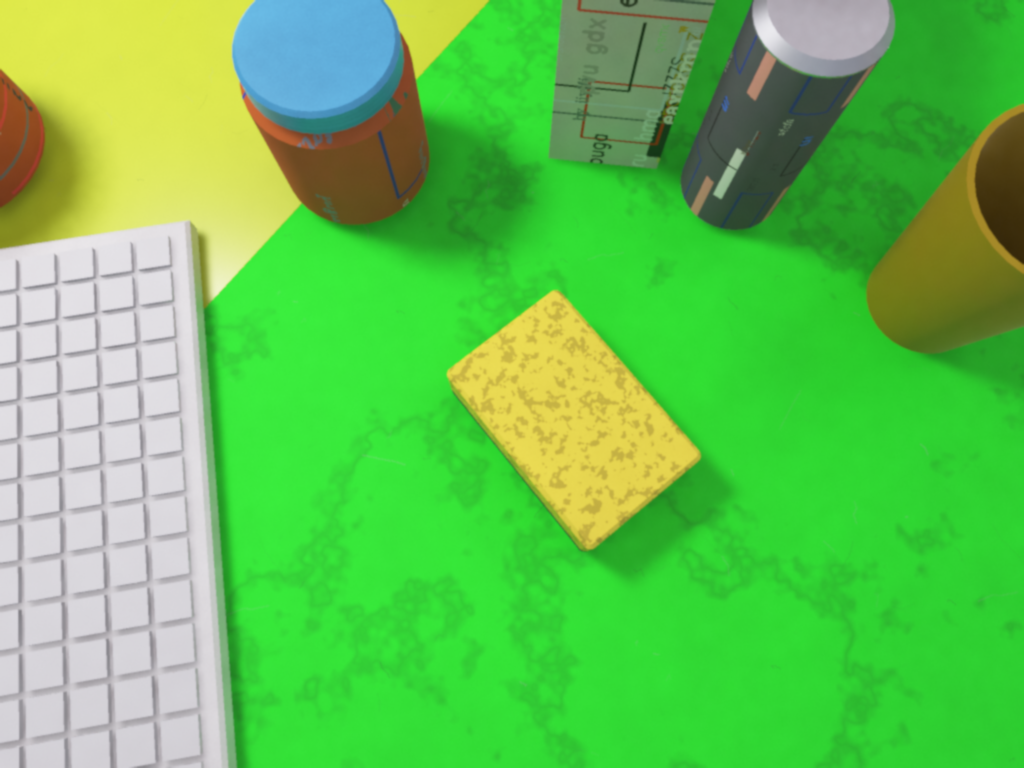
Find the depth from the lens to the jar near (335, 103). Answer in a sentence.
The camera is 12.3 inches from the jar near (335, 103).
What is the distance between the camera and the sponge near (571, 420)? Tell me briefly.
Maybe 13.6 inches.
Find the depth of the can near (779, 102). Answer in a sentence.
Its depth is about 11.7 inches.
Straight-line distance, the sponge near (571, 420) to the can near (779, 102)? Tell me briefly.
Roughly 6.1 inches in a straight line.
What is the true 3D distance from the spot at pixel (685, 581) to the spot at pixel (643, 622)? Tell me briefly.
About 1.1 inches.
